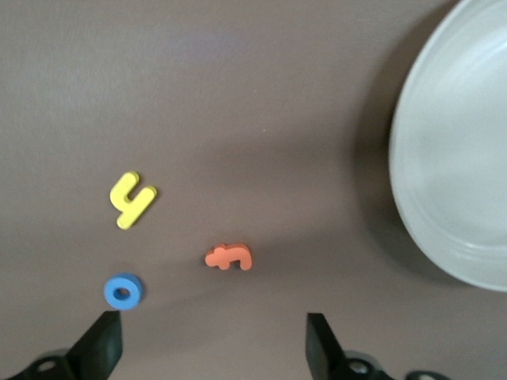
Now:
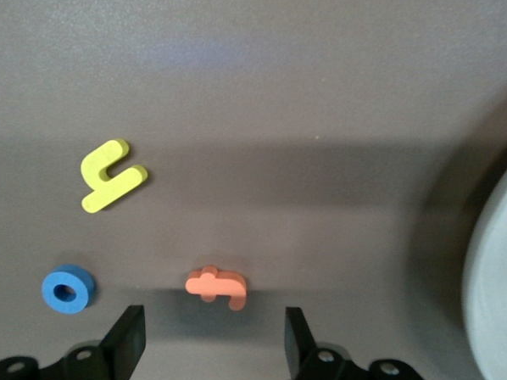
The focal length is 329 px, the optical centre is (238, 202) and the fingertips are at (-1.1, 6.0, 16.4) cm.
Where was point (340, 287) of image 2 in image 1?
[318, 232]
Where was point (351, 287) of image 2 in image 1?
[326, 230]
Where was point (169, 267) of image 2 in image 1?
[190, 253]
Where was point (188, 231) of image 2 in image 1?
[196, 223]
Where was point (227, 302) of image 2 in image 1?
[239, 265]
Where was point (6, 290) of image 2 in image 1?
[78, 305]
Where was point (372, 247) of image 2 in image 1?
[330, 195]
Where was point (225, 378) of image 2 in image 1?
[256, 325]
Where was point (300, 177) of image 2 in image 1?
[262, 161]
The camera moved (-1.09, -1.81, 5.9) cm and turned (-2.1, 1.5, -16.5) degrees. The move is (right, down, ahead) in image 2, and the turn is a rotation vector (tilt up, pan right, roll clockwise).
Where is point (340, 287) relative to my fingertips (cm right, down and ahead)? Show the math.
In image 1: (318, 232)
Lens distortion: small
Corrected for the turn = (318, 232) rotated by (2.1, -1.5, 16.5) degrees = (299, 240)
Shift in y = 240 - 287 = -47 px
Pixels from centre = 240 - 202 = 38 px
Depth = (focal length * move down - pixels from centre * move ahead) / shift = (329 * (-1.81) - 38 * 5.9) / (-47) = (-595.49 - 224.2) / (-47) = -819.69 / (-47) = 17.4 cm
Right of the camera = (x - centre x) * depth / focal length = (340 - 238) * 17.4 / 329 = 5.4 cm
Down from the camera = (y - centre y) * depth / focal length = (287 - 202) * 17.4 / 329 = 4.5 cm
Offset = (right, down, depth) - fingertips = (5.4, 4.5, 17.4) - (-1.1, 6.0, 16.4) = (6.5, -1.5, 1.0) cm
Is that point where the fingertips would close? no
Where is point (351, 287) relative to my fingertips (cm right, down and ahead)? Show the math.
In image 1: (326, 230)
Lens distortion: small
Corrected for the turn = (326, 230) rotated by (2.1, -1.5, 16.5) degrees = (307, 240)
Shift in y = 240 - 287 = -47 px
Pixels from centre = 240 - 202 = 38 px
Depth = (focal length * move down - pixels from centre * move ahead) / shift = (329 * (-1.81) - 38 * 5.9) / (-47) = (-595.49 - 224.2) / (-47) = -819.69 / (-47) = 17.4 cm
Right of the camera = (x - centre x) * depth / focal length = (351 - 238) * 17.4 / 329 = 6.0 cm
Down from the camera = (y - centre y) * depth / focal length = (287 - 202) * 17.4 / 329 = 4.5 cm
Offset = (right, down, depth) - fingertips = (6.0, 4.5, 17.4) - (-1.1, 6.0, 16.4) = (7.1, -1.5, 1.0) cm
Is that point where the fingertips would close? no
